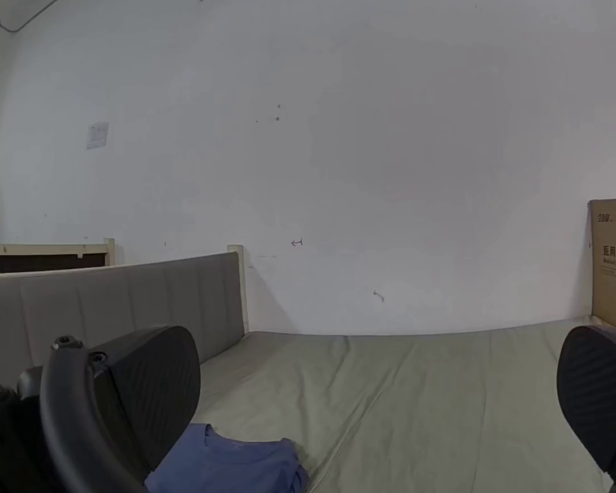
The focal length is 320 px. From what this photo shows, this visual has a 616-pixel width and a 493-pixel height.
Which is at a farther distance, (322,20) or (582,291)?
(322,20)

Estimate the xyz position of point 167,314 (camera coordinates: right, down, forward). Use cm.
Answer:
(-42.8, 21.7, 93.3)

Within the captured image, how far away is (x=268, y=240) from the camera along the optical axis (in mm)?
1397

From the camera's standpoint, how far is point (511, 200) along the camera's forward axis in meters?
1.078

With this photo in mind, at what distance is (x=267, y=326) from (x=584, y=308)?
4.519ft

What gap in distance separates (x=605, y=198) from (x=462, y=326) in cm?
82.8

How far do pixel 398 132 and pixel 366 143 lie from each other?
141 millimetres

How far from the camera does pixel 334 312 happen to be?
133.2 centimetres

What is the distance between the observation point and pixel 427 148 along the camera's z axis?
1.165 meters

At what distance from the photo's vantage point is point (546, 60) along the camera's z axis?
950 mm

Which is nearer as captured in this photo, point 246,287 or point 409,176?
point 409,176

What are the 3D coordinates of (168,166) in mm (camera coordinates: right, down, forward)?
(-733, -376, 1549)

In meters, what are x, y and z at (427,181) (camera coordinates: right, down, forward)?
(0.464, -0.246, 1.177)

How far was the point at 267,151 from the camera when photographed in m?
1.374

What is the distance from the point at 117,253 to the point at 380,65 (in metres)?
1.709

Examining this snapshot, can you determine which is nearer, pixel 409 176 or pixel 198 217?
pixel 409 176

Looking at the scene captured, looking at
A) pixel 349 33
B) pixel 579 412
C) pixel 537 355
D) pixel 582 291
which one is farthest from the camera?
pixel 349 33

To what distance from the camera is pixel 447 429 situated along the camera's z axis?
0.589 metres

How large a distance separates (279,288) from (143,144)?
108.5 cm

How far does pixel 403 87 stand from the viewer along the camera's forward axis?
3.843 feet

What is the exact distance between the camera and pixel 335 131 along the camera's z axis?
1.275 m

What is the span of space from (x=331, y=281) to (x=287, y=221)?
311mm

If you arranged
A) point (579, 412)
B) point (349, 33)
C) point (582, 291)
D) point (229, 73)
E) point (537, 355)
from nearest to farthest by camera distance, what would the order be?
point (579, 412), point (537, 355), point (582, 291), point (349, 33), point (229, 73)
